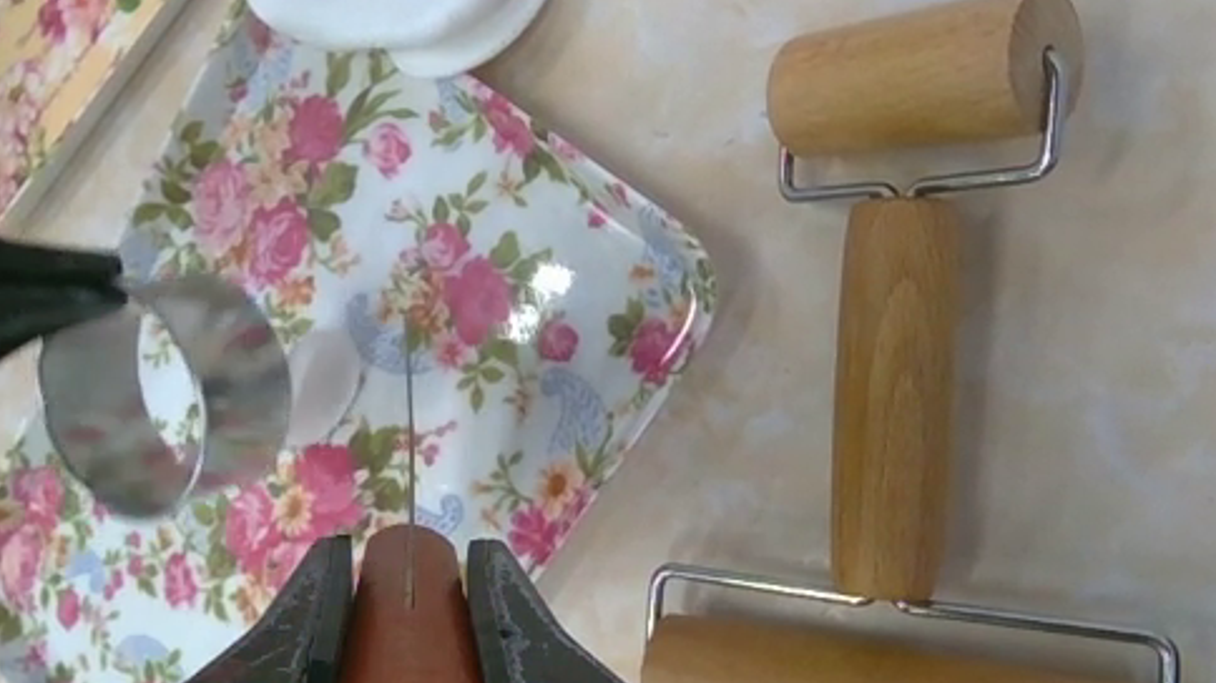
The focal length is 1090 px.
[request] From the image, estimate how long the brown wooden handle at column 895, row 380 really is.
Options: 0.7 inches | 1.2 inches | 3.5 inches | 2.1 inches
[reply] 3.5 inches
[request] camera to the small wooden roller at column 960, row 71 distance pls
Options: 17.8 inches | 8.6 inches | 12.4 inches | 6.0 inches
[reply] 8.6 inches
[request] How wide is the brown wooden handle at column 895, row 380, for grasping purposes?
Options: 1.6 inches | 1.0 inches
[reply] 1.0 inches
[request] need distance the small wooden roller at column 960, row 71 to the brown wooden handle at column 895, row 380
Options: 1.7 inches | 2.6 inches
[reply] 2.6 inches
